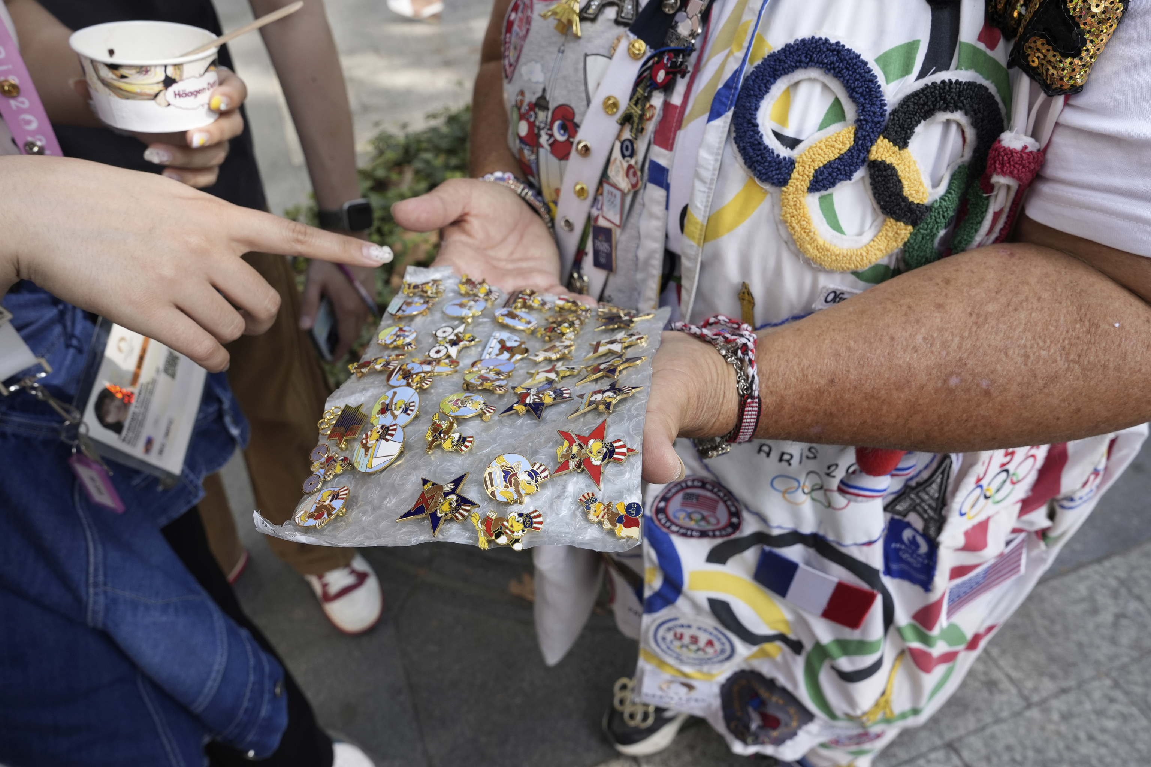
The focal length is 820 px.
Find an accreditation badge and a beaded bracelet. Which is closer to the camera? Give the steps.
Accreditation badge: at (142, 402), depth ≈ 64.6 cm
Beaded bracelet: at (745, 377), depth ≈ 51.3 cm
Comparison: 51.3 < 64.6
Closer to the camera: beaded bracelet
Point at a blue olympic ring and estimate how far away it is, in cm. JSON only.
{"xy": [838, 70], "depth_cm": 48.2}
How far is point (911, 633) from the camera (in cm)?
66.7
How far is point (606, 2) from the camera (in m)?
0.575
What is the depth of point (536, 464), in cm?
46.6
